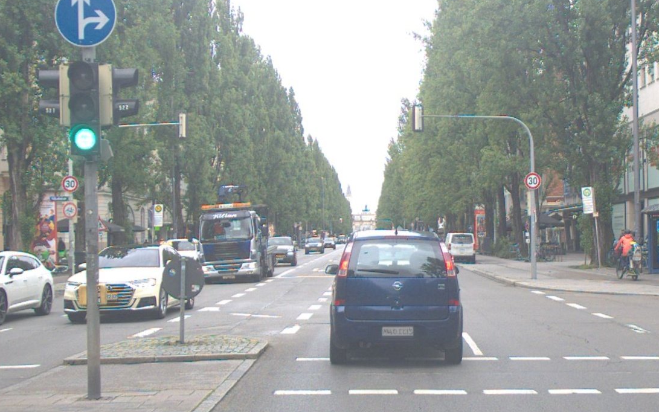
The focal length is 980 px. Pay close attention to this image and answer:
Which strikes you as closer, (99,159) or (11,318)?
(11,318)

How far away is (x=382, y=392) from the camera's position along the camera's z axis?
32.7ft

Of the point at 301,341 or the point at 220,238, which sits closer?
the point at 301,341

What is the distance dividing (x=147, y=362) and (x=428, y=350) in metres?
3.60

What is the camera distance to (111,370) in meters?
12.3

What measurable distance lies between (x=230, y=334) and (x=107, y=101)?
1639 inches

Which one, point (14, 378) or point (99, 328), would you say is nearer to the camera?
point (14, 378)

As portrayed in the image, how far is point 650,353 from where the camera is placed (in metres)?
13.2

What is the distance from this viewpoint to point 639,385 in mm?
10255

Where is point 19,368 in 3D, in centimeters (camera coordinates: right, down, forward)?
(-402, 201, 1291)

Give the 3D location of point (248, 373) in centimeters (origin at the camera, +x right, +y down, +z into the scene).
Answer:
(-94, 187, 1153)

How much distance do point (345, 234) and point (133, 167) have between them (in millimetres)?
45262

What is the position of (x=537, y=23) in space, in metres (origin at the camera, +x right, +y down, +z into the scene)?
(9.17, -7.68, 42.52)

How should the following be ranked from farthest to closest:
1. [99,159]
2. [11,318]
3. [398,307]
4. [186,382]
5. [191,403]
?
1. [99,159]
2. [11,318]
3. [398,307]
4. [186,382]
5. [191,403]

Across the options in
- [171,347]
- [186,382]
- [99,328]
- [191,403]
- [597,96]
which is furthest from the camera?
[597,96]

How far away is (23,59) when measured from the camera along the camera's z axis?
44601 millimetres

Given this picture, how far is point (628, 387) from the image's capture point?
10231 mm

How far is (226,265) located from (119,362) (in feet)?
78.7

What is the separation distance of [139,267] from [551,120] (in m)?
27.0

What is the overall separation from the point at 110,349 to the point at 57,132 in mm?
33382

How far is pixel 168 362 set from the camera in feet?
41.5

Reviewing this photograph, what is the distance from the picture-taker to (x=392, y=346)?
11.3m

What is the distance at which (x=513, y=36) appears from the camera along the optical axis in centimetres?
4250
